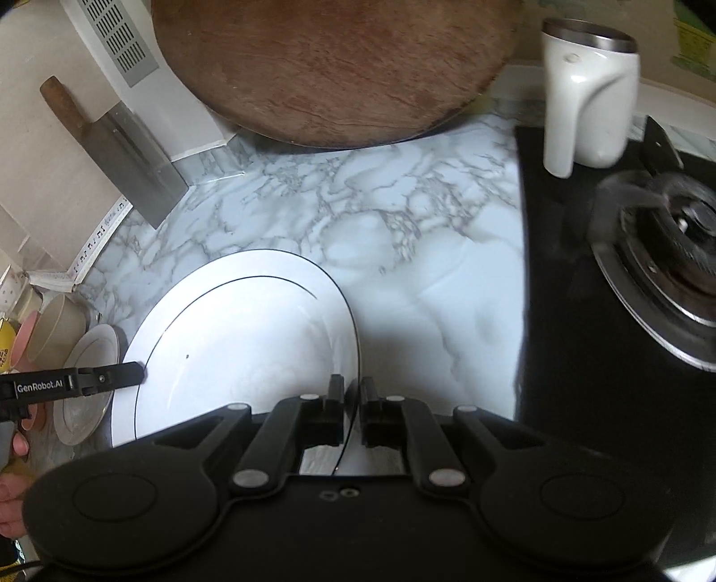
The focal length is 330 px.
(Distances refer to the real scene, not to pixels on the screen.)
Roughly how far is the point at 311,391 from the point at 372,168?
0.843 feet

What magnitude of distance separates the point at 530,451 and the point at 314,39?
0.355 meters

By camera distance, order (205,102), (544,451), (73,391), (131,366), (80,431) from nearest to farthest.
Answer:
1. (544,451)
2. (73,391)
3. (131,366)
4. (80,431)
5. (205,102)

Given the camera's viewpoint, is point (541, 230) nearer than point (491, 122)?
Yes

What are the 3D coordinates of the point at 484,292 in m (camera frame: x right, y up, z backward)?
(0.092, 0.009, -0.218)

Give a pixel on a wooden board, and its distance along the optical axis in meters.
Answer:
(339, 67), 0.275 meters

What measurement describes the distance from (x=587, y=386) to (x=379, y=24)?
33.3cm

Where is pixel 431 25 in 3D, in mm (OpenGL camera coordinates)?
(73, 254, -217)

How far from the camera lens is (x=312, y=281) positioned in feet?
0.635

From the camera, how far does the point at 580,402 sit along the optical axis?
0.496ft

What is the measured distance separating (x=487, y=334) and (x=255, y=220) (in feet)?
0.881

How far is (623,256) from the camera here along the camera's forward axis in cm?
17.8

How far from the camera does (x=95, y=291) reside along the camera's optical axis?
1.183ft

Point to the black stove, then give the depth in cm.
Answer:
(581, 336), 17.1 cm

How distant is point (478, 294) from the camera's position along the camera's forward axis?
0.717 feet

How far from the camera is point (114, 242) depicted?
1.248 ft

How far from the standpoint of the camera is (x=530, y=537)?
0.121 ft

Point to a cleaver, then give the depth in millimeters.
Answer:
[134, 165], 378 millimeters

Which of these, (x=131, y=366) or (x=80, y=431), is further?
(x=80, y=431)

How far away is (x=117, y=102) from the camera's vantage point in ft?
1.093

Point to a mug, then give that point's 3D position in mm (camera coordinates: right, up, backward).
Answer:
(590, 90), at (174, 156, -156)
